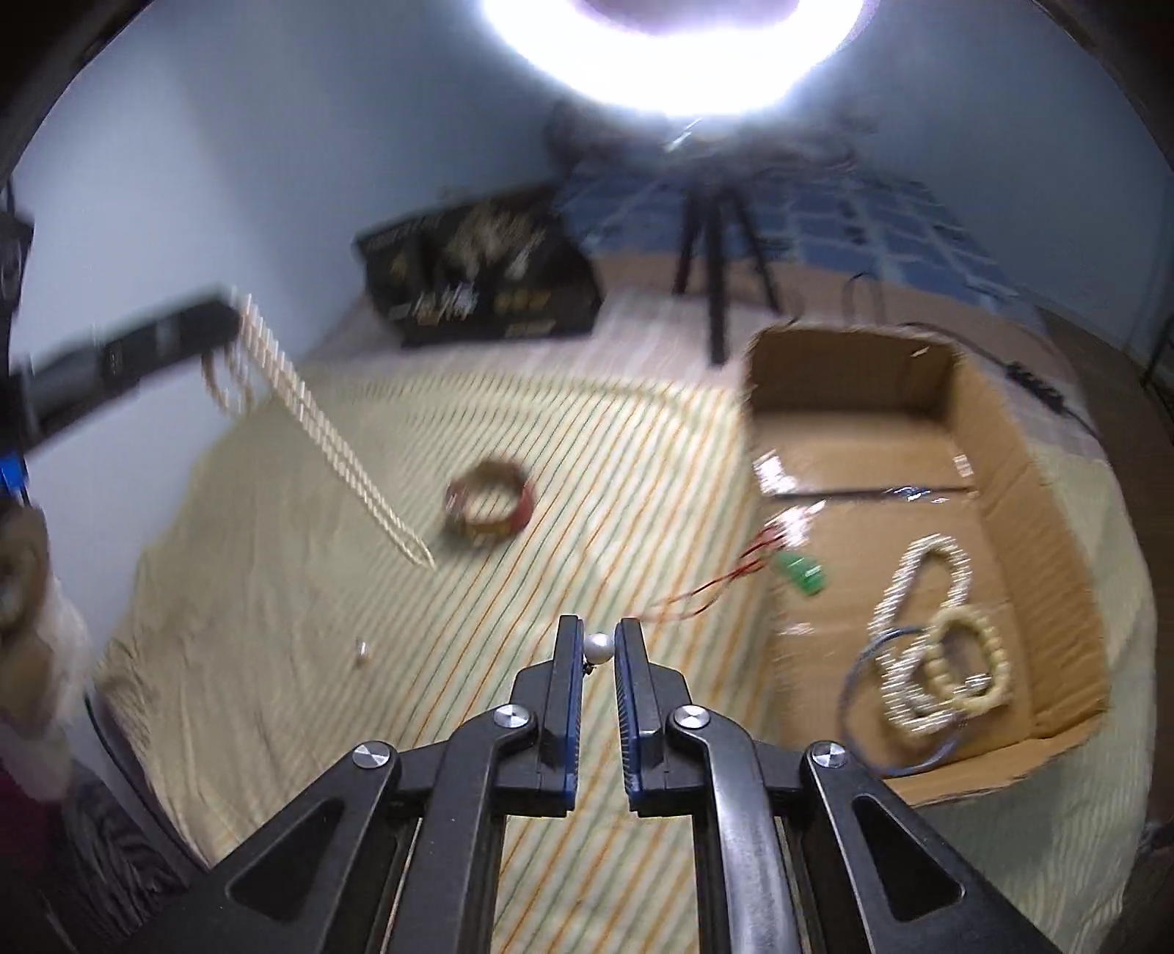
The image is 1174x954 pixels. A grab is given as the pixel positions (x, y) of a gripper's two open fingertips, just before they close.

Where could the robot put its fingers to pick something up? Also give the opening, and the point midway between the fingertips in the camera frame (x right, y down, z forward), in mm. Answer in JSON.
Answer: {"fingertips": [[442, 531], [544, 470]], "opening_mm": 78, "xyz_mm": [-63, -6, 288]}

